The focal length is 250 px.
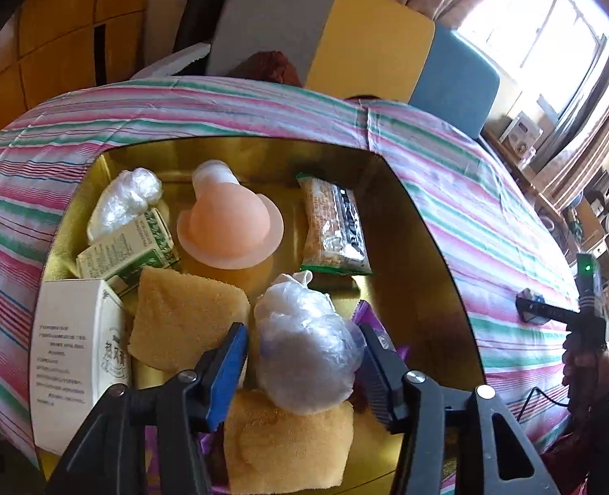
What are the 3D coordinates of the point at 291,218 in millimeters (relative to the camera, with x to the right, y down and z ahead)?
(-12, -27, 228)

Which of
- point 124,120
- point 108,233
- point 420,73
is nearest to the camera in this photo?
point 108,233

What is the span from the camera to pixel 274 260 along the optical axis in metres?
0.197

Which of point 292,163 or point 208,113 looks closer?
point 292,163

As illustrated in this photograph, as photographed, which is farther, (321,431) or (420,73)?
(420,73)

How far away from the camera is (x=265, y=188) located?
0.787 feet

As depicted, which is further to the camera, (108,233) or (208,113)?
(208,113)

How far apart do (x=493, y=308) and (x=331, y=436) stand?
0.272m

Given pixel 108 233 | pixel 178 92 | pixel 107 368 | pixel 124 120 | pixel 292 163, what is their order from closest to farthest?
pixel 107 368, pixel 108 233, pixel 292 163, pixel 124 120, pixel 178 92

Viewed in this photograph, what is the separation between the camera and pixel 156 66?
1.464 feet

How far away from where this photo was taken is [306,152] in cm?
22.5

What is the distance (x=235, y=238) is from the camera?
15.5cm

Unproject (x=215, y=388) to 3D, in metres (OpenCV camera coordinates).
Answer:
(-0.029, 0.046, 0.069)

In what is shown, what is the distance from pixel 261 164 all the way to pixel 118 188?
130 mm

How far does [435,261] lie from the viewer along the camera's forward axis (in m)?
0.177

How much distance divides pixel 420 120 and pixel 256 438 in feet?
1.860

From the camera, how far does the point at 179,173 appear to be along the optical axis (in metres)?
0.210

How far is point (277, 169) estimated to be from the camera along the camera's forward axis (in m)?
0.234

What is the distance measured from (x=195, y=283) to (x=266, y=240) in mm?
59

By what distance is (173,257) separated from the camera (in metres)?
0.155

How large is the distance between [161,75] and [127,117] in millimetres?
333

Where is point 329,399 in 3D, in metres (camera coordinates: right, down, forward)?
(0.011, 0.063, 0.090)

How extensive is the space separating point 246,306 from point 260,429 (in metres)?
0.065
